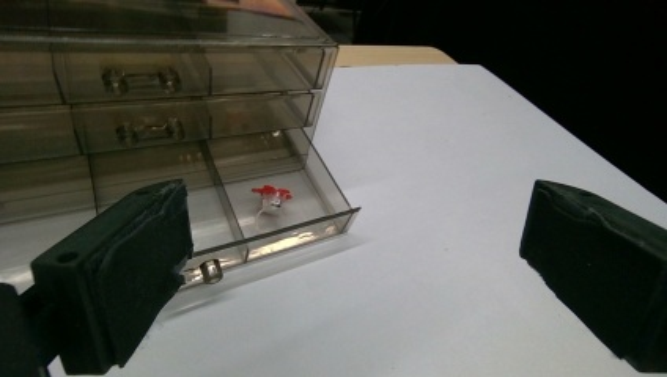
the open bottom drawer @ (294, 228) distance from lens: 0.208 m
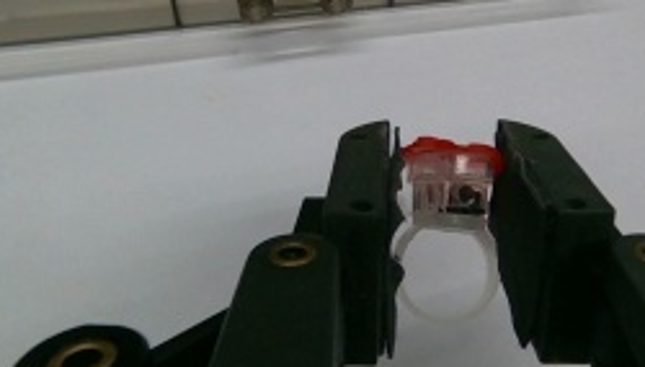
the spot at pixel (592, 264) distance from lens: 0.076 m
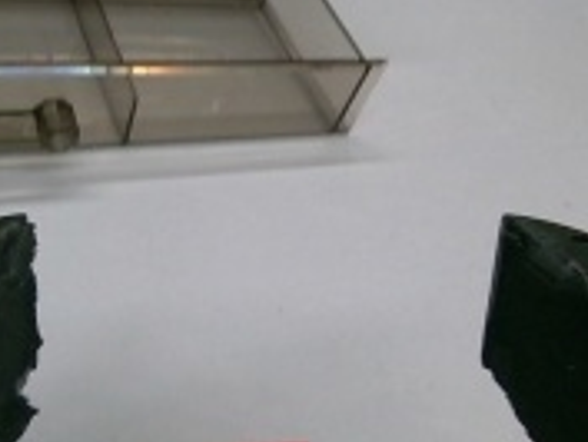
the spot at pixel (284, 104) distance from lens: 0.222 m
